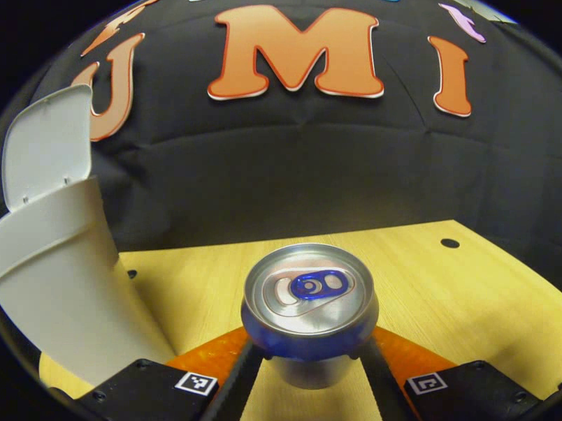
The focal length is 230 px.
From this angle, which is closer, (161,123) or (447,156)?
(161,123)

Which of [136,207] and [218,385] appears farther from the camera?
[136,207]

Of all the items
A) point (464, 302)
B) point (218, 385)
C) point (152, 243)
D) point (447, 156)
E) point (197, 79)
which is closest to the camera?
point (218, 385)

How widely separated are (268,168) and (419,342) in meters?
0.494

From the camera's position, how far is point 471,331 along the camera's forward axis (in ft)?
0.693

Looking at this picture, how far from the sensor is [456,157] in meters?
0.490

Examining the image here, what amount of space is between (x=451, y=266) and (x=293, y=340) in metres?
0.502

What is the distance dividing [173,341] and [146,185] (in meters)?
0.429

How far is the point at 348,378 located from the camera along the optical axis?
0.661 ft

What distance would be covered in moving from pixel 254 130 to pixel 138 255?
0.549 meters

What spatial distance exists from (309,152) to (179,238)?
1.473ft

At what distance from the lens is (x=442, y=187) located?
1.777 ft

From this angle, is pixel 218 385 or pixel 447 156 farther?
pixel 447 156

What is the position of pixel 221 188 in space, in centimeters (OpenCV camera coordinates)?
(-14.7, -6.2, 53.3)

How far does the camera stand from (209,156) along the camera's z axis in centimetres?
48.8

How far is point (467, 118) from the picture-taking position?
16.63 inches

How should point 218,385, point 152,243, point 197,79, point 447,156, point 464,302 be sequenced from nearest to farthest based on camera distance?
point 218,385 < point 464,302 < point 197,79 < point 447,156 < point 152,243

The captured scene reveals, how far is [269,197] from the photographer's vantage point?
0.553 metres

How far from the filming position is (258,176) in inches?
20.49

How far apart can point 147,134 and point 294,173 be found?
15.10 inches

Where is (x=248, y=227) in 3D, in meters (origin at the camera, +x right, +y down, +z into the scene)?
(-0.088, 0.050, 0.598)

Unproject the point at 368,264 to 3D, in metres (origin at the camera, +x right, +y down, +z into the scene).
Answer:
(0.194, 0.136, 0.459)

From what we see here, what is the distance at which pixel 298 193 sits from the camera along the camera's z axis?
0.548 meters
